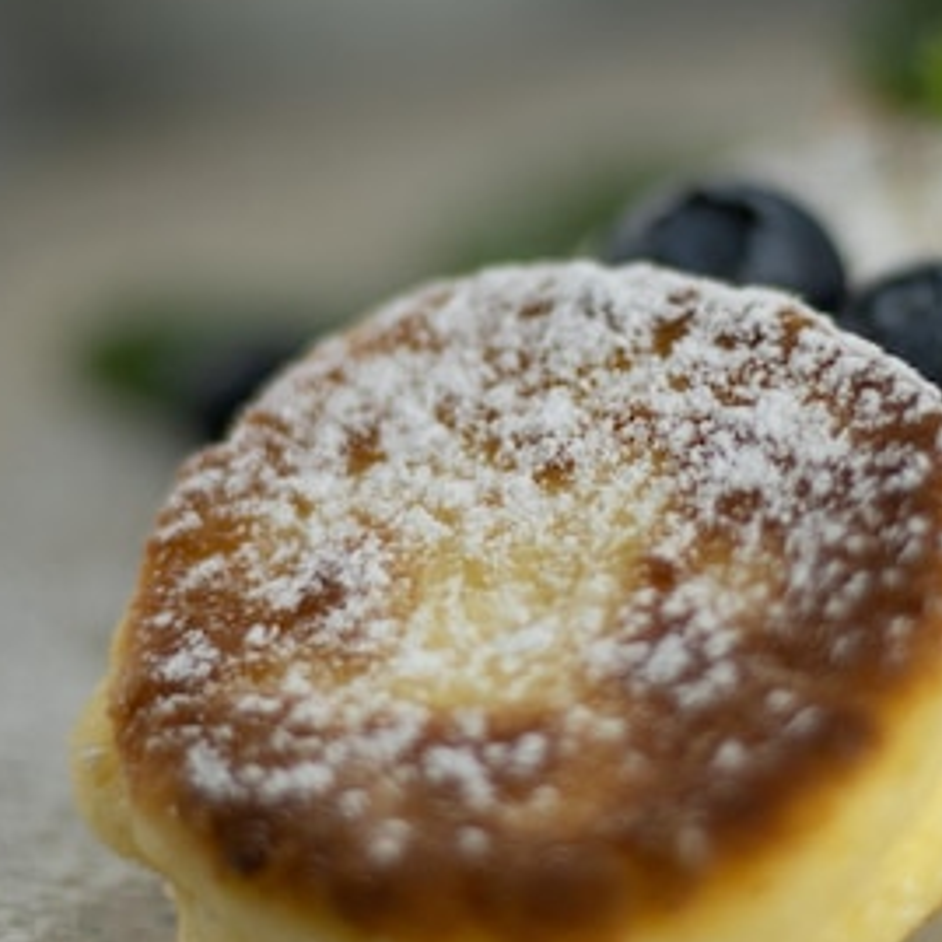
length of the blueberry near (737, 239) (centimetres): 1.7
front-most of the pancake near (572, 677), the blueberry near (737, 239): pancake
